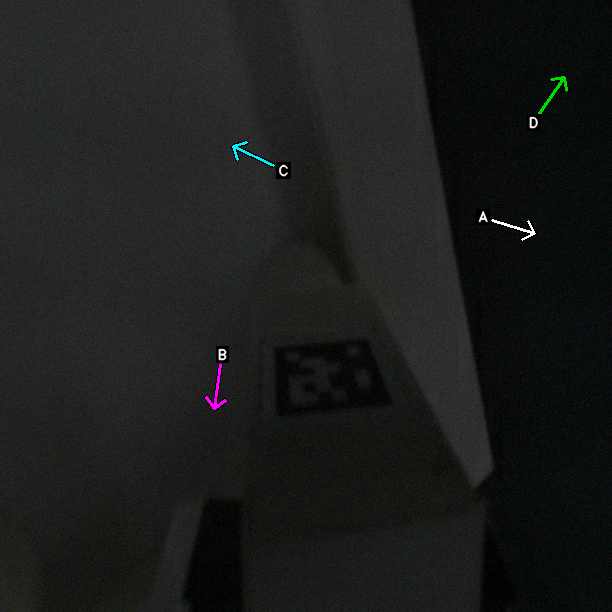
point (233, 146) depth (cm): 13.7
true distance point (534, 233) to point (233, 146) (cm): 11.2
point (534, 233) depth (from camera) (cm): 16.2
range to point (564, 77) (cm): 15.4
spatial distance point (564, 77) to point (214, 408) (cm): 14.0
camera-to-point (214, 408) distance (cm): 14.9
